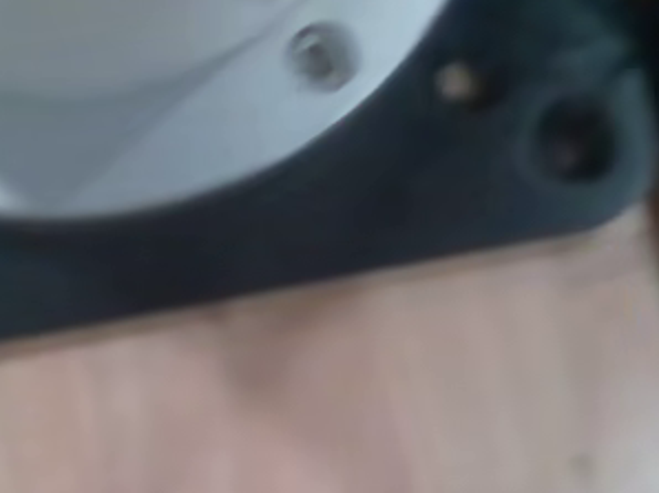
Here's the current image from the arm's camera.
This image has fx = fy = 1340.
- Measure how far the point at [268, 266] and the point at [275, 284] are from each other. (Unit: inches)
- 0.8 in.
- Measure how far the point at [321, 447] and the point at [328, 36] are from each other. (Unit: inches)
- 2.5 in.
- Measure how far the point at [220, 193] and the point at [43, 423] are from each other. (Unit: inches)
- 1.7 in.
